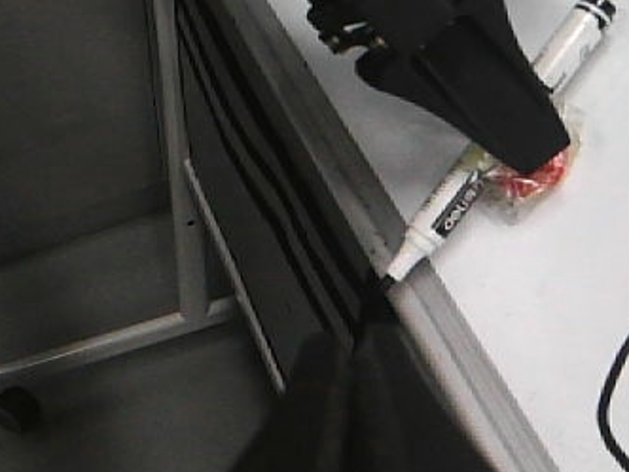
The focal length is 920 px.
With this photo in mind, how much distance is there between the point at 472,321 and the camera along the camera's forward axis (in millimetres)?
336

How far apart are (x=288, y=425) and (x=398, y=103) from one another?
12.28 inches

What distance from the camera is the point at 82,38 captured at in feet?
3.333

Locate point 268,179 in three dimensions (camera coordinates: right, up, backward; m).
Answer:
(-0.025, 0.031, -0.506)

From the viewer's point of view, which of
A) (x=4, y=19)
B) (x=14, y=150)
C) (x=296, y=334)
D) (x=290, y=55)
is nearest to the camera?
(x=290, y=55)

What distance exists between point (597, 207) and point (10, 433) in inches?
43.76

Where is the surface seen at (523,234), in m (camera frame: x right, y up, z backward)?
(0.077, 0.001, -0.337)

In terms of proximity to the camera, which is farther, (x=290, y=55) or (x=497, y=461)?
(x=290, y=55)

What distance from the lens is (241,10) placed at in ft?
1.475

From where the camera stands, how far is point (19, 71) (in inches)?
40.94

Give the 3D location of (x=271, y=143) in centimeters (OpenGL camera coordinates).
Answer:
(-2.1, 4.6, -46.0)

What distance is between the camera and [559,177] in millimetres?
332

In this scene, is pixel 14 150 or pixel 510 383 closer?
pixel 510 383

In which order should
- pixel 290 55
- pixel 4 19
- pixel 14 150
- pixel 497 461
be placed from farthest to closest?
pixel 14 150, pixel 4 19, pixel 290 55, pixel 497 461

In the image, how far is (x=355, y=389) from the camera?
9.6 centimetres

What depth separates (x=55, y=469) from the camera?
1242 millimetres

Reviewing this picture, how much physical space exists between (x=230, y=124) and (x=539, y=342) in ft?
0.967

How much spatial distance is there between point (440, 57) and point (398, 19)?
0.025 m

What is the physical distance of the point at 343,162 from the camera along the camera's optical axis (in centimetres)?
38.4

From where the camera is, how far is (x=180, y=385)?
1.248 meters

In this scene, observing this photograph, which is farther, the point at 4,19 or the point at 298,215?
the point at 4,19

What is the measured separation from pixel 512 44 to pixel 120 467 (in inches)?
41.07

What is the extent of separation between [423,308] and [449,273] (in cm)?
1.7
